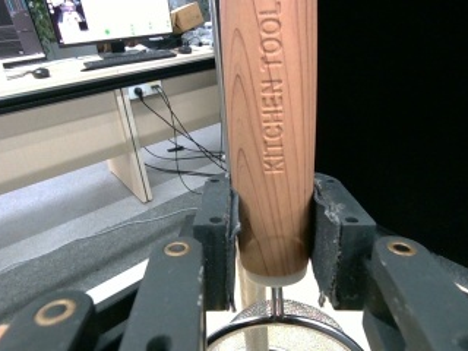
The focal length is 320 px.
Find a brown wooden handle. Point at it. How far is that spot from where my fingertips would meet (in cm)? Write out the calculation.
Where the fingertips would meet: at (273, 193), depth: about 11.2 cm
Brown wooden handle: at (271, 138), depth: about 8.7 cm
Ahead = object depth - fingertip depth = 8.7 - 11.2 = -2.5 cm
Right of the fingertips: about -0.3 cm
Down from the fingertips: about -1.7 cm
Straight-line distance = sqrt(ahead^2 + right^2 + down^2) = sqrt((-2.5)^2 + (-0.3)^2 + (-1.7)^2) = 3.0 cm
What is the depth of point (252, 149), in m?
0.09
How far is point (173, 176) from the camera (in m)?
2.09
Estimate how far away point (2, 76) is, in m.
1.33
